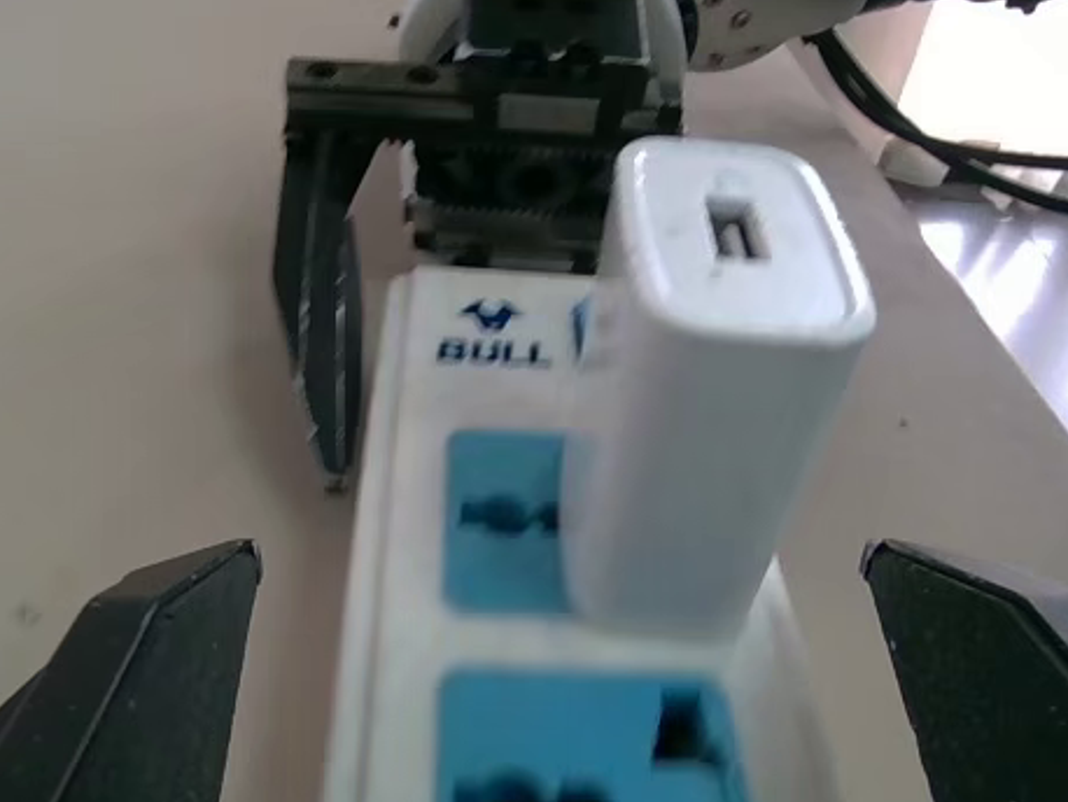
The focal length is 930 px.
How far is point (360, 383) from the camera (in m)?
0.176
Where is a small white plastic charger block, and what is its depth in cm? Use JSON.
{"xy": [731, 313], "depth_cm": 8.8}
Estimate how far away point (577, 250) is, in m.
0.207
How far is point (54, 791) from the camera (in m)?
0.060
